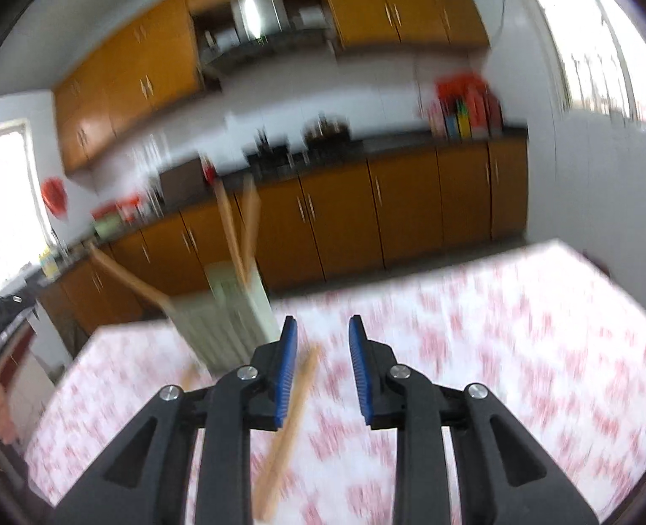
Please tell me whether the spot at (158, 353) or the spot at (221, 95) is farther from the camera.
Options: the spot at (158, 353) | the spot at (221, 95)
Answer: the spot at (221, 95)
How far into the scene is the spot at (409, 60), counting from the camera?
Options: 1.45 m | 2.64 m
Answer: 1.45 m
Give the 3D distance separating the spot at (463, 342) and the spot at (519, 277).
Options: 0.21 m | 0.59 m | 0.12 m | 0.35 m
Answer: 0.21 m
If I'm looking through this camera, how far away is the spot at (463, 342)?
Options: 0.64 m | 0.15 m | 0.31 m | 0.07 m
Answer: 0.31 m
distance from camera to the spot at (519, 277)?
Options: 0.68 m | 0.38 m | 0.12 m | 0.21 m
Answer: 0.38 m
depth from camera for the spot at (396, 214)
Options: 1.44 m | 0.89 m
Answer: 1.44 m
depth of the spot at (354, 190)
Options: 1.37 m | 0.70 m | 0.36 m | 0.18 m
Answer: 1.37 m
